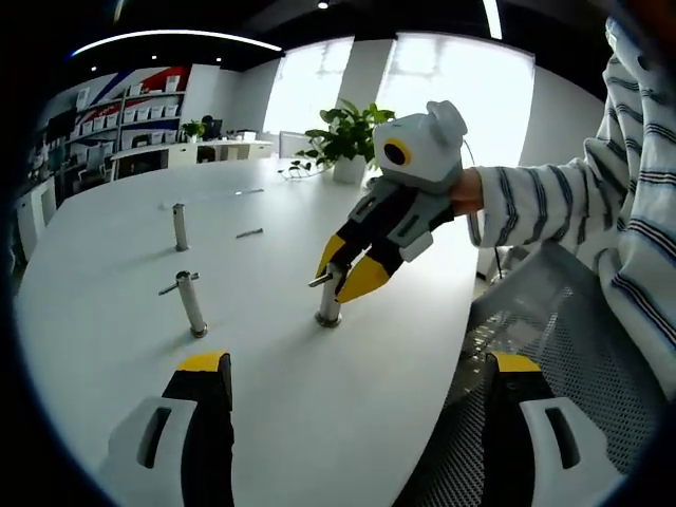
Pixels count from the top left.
From this vantage point, how far off is the spot at <181, 339>, in cm? Digits only.
14.9
What's the camera's distance to the spot at <406, 119>, in cm? Digits only.
16.3
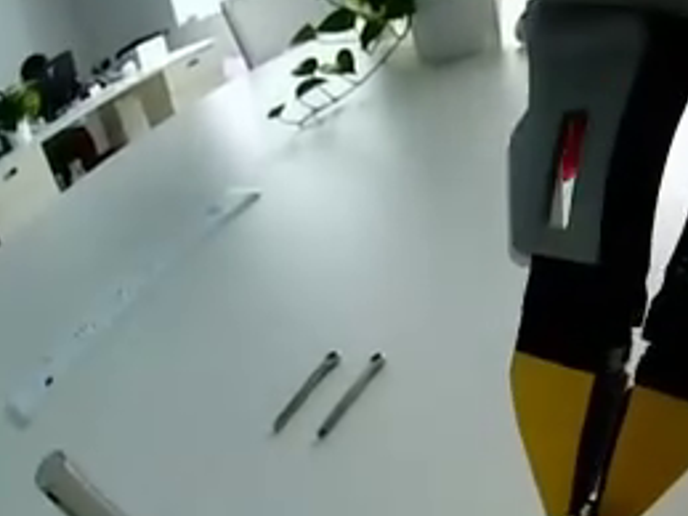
From this vantage point, how far off is the spot at <128, 480>, in cm? Digits only.
26.9
What's the camera's distance to the spot at <532, 418>, in cm? Digits only.
11.9
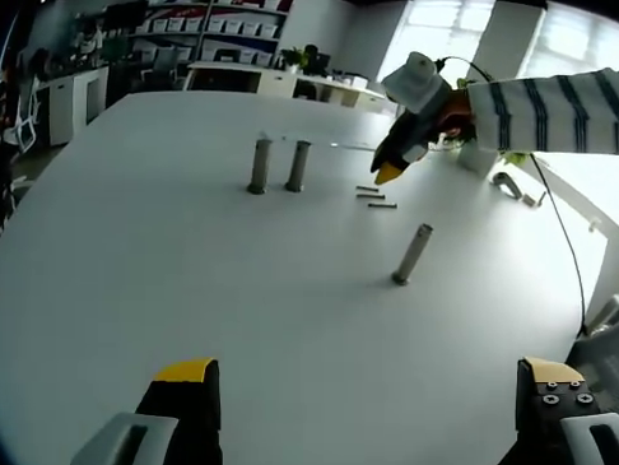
From this vantage point, how far off is the spot at <324, 319>, in cm? Digits only.
20.2
What's the camera's distance to the spot at <358, 422>, in cm? Digits only.
13.6
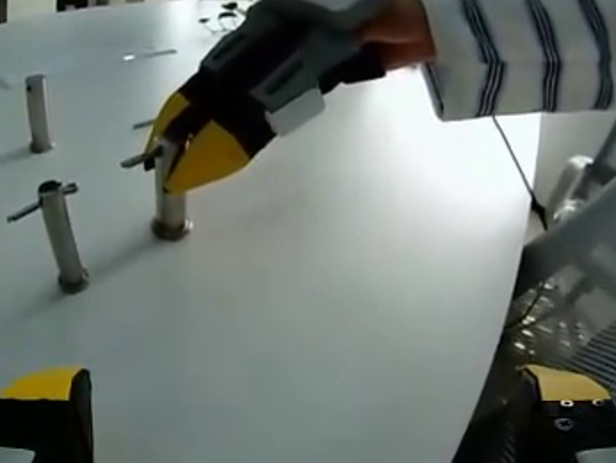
From this vantage point, how far off is the spot at <369, 138>, in cm? Digits only.
41.7
What's the camera's distance to the spot at <36, 145>, in cm? Digits only.
25.6
